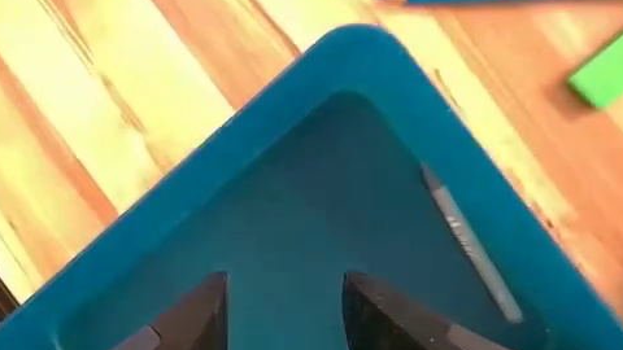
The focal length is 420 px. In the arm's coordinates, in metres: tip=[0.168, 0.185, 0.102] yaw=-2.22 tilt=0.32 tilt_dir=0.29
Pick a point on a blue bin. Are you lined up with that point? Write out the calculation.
Blue bin: pixel (292, 204)
Going straight down, the gripper lands at: (328, 216)
Error right in the image ≈ -0.019 m
Error up in the image ≈ 0.005 m
Image right, in the arm's axes = (cos(yaw), sin(yaw)) = (cos(-2.22), sin(-2.22)) = (-0.605, -0.797)
Image up, in the arm's axes = (-sin(yaw), cos(yaw)) = (0.797, -0.605)
Move = error right · image right + error up · image up = -0.019 · (-0.605, -0.797) + 0.005 · (0.797, -0.605) = (0.015, 0.012) m
Goal = tip + move = (0.168, 0.185) + (0.015, 0.012) = (0.183, 0.197) m
Length of the move = √(0.015² + 0.012²) = 0.019 m
Lined up (within 0.02 m)? 0.019 < 0.02, so yes
